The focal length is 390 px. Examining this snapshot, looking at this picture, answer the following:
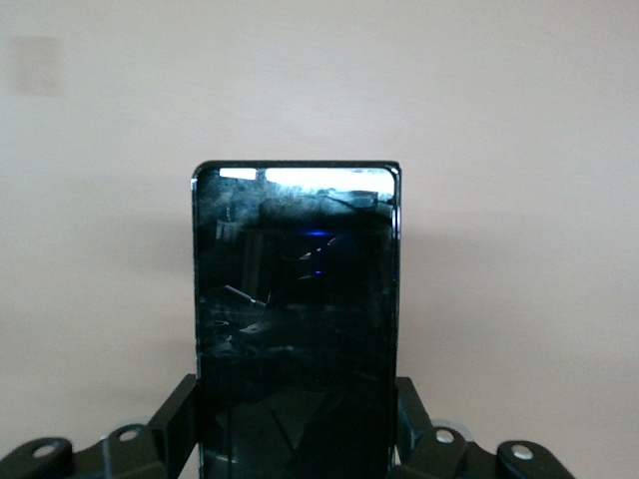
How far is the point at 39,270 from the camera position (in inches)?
8.64

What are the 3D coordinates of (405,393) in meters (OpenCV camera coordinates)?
(0.029, 0.053, 0.136)

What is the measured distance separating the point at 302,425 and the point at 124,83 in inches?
7.58

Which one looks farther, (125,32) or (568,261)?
(568,261)

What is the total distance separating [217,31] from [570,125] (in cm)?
20.0

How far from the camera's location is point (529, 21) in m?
0.206

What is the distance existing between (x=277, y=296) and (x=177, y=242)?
0.381 ft

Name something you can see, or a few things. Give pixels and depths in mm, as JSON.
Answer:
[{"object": "slab phone", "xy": [297, 280], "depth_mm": 126}]

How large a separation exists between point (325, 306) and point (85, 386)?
0.621 ft

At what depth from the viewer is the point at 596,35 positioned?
0.681ft

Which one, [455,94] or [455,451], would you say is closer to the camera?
[455,451]

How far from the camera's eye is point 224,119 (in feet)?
0.687

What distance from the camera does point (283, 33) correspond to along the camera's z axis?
0.666ft

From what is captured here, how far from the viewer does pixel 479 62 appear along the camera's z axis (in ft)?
0.683

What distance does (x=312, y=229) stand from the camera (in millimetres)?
124

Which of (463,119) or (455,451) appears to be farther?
(463,119)

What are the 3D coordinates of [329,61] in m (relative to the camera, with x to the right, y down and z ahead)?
(0.004, -0.098, 0.206)

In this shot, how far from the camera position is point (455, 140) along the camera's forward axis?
0.704ft
